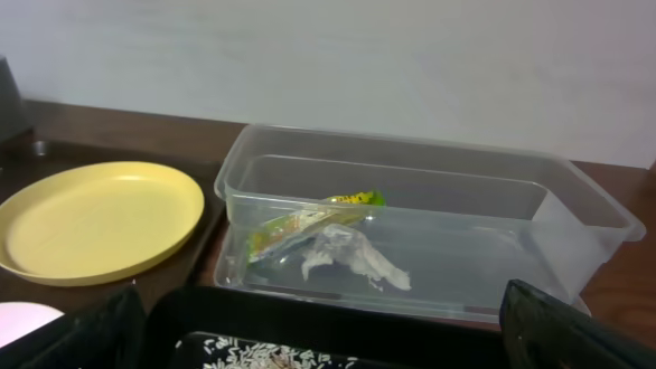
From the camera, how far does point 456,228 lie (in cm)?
27.0

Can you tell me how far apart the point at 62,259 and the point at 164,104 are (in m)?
0.360

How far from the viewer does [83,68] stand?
0.574 meters

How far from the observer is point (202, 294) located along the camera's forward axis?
0.251 meters

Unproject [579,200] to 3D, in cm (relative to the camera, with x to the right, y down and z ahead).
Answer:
(21.7, 1.4, 31.9)

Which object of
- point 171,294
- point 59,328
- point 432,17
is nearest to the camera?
point 59,328

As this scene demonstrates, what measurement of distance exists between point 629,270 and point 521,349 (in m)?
0.410

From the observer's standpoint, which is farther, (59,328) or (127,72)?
(127,72)

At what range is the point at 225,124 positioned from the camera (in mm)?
599

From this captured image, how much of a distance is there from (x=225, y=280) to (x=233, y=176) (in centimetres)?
9.3

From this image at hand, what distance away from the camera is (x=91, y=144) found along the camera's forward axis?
47.3 cm

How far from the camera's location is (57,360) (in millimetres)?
69

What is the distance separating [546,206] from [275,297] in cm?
28.0

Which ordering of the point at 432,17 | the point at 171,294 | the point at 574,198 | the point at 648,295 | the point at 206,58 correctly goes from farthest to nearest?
the point at 206,58, the point at 432,17, the point at 648,295, the point at 574,198, the point at 171,294

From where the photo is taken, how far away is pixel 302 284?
1.012 feet

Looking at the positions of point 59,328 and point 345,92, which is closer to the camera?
point 59,328

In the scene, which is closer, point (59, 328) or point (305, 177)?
point (59, 328)

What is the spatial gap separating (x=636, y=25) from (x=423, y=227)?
0.492 m

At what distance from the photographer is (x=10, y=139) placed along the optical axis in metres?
0.483

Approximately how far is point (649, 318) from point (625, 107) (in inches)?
14.65

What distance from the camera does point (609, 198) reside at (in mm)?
293

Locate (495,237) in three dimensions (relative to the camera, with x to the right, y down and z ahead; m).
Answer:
(0.124, 0.040, 0.274)

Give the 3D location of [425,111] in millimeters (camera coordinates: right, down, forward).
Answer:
(155, -117, 583)
